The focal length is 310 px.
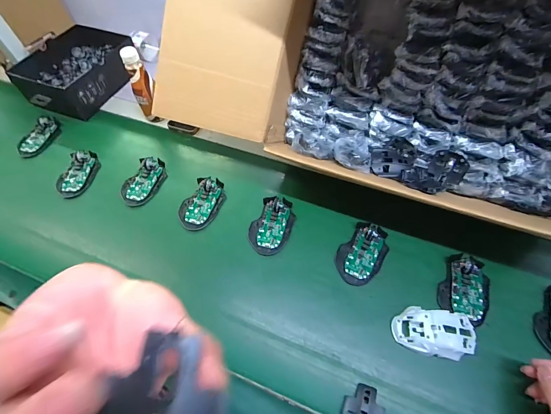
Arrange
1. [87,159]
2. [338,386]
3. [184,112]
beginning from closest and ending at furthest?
[338,386]
[184,112]
[87,159]

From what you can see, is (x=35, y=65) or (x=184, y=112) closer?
(x=184, y=112)

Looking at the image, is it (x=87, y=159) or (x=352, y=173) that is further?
(x=87, y=159)

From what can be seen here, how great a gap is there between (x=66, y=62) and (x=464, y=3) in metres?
0.905

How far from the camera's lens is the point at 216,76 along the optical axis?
474 millimetres

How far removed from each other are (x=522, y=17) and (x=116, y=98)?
830 millimetres

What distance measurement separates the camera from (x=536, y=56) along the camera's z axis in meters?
0.437

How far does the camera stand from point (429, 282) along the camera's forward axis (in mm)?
513

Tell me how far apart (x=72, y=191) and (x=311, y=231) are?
1.621ft

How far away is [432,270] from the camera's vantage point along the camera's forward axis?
0.521m

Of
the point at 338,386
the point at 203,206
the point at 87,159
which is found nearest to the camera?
the point at 338,386

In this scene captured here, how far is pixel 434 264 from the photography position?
0.526 m

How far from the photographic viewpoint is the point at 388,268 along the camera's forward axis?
52.8 cm

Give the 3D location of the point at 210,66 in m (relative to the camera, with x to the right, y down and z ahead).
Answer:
(-0.100, -0.215, 0.471)

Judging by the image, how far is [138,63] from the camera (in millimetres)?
627

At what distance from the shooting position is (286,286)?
0.522 meters

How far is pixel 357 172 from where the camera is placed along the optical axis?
0.496 metres

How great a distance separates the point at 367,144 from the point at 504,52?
0.227 meters

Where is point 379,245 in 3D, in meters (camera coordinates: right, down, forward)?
(0.183, 0.068, 0.543)

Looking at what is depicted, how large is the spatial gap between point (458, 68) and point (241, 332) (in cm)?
52.8

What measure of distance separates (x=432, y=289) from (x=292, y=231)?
253mm

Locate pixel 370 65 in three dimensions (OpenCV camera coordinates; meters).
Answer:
(0.159, -0.236, 0.512)

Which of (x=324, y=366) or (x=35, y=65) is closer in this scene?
(x=324, y=366)
